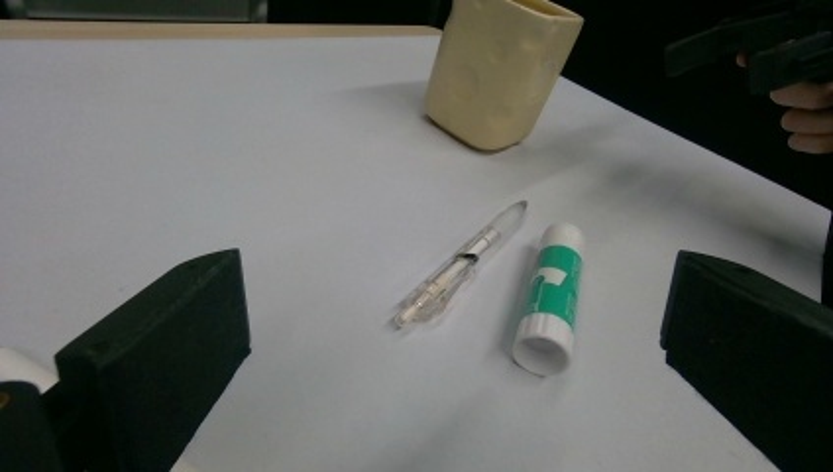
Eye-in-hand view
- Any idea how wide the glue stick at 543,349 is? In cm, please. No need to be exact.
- 2cm or so.
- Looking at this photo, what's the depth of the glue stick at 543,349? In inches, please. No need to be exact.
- 7in.
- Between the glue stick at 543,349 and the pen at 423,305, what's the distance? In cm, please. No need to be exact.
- Best guess: 6cm.
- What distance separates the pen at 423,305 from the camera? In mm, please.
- Looks like 201mm.
